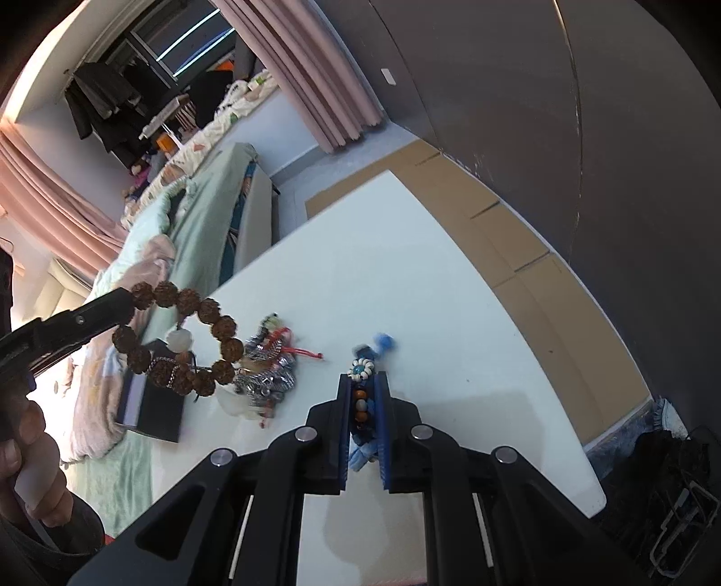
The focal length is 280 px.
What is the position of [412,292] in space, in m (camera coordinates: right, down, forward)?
(0.038, -0.012, 0.205)

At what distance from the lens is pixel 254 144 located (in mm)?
1419

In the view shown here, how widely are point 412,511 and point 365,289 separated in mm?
170

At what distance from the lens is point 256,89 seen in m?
1.161

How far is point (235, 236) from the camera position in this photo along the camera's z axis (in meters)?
0.871

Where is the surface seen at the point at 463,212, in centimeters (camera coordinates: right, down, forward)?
(33.4, -31.0, 82.2)

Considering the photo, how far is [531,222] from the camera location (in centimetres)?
66.1

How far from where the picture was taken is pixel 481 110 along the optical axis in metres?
0.553

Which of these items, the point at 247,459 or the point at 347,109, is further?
the point at 347,109

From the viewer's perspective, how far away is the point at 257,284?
0.319 metres

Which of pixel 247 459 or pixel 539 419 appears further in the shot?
pixel 539 419

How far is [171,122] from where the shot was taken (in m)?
1.477

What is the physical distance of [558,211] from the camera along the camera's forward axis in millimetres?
504

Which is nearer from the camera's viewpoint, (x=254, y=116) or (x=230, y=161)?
(x=230, y=161)

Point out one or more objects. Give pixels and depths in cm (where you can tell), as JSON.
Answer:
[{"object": "blue braided bracelet", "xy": [360, 405]}, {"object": "brown bead bracelet", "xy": [180, 342]}, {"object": "white table", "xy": [405, 280], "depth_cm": 21.3}]

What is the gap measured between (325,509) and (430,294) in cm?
16.9

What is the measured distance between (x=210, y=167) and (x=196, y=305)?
141.1cm

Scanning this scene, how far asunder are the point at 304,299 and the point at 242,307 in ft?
0.330
